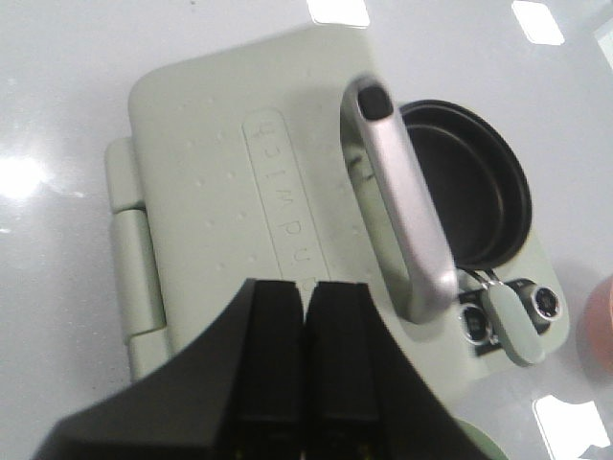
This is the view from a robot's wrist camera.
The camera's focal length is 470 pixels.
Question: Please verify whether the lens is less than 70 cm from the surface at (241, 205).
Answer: Yes

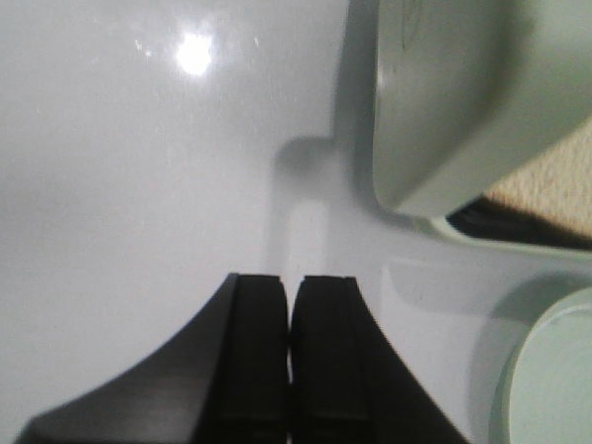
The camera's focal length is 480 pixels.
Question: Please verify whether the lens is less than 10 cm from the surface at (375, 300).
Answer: No

